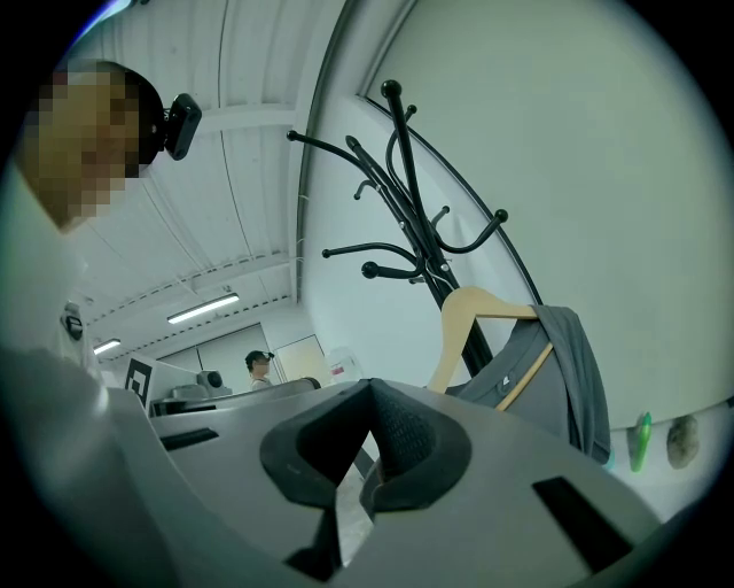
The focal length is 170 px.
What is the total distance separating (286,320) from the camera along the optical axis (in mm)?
3758

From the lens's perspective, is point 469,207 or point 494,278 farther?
point 469,207

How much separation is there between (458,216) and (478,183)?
8.44 inches

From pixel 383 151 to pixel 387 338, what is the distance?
102.8 cm

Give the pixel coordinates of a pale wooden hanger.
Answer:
[475,307]

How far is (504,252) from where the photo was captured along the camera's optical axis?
474 mm

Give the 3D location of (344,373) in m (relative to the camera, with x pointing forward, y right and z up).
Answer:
(1.705, -0.243, -0.854)

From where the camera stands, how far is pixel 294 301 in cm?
385.4

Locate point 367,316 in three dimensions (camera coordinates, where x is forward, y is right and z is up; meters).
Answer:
(1.270, -0.003, -0.179)

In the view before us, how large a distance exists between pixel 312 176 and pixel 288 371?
143.42 inches

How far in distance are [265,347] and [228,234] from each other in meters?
2.910

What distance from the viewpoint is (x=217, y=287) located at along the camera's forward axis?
7.363 ft

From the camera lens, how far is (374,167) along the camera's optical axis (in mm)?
313

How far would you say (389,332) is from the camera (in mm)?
1065

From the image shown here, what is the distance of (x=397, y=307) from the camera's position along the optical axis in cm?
91.5

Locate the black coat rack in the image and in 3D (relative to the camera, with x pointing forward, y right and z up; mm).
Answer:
(424, 248), at (266, 91, 70)

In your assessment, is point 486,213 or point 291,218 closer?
point 486,213

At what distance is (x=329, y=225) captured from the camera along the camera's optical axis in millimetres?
1339

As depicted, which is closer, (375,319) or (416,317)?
(416,317)
